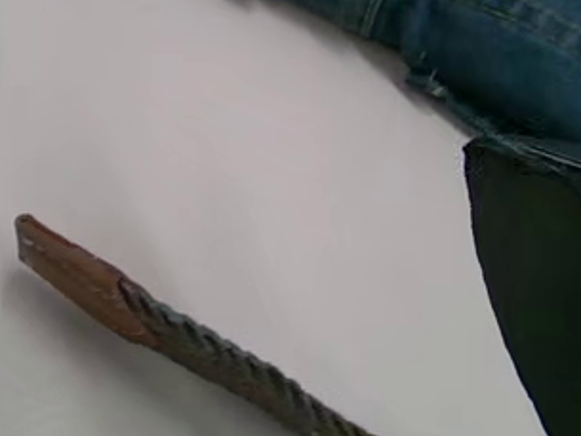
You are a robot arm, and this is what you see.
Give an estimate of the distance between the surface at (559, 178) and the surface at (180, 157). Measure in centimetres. As the crow flies, the surface at (559, 178) to the surface at (180, 157) is 15.0 cm.
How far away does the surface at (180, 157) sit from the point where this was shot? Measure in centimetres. From where the picture was taken, the surface at (180, 157) is about 21.7 cm away.
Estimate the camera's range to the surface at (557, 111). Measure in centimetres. The camera depth at the surface at (557, 111) is 24.2 cm.
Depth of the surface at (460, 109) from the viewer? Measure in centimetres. The distance between the lens and the surface at (460, 109) is 25.3 cm.
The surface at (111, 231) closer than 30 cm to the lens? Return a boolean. true
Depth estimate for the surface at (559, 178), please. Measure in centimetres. From where the picture was taken, the surface at (559, 178) is about 7.9 cm away.
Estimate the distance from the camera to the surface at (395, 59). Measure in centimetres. Relative to the camera, the surface at (395, 59) sits at a depth of 26.5 cm.
